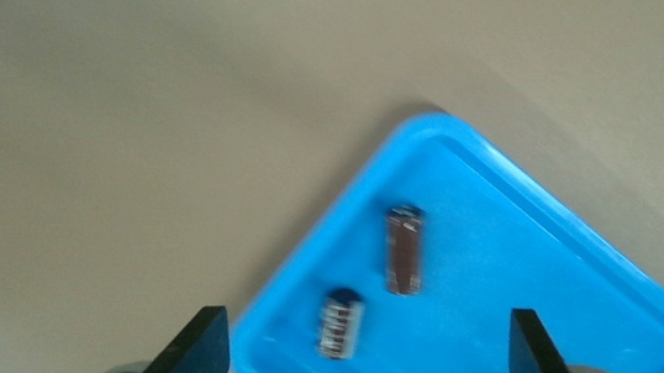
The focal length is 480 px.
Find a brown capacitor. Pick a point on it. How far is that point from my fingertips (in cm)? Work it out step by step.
Where the fingertips would meet: pixel (368, 334), depth ≈ 16.4 cm
Brown capacitor: pixel (404, 251), depth ≈ 34.5 cm
Ahead = object depth - fingertip depth = 34.5 - 16.4 = 18.1 cm
Right of the fingertips ≈ 1.4 cm
Down from the fingertips ≈ 0.8 cm
Distance = √(ahead² + right² + down²) = √(18.1² + 1.4² + 0.8²) = 18.2 cm
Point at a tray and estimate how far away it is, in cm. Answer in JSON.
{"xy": [594, 272], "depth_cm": 37.8}
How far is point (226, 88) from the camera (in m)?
0.353
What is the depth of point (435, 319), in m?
0.385
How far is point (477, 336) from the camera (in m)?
0.388
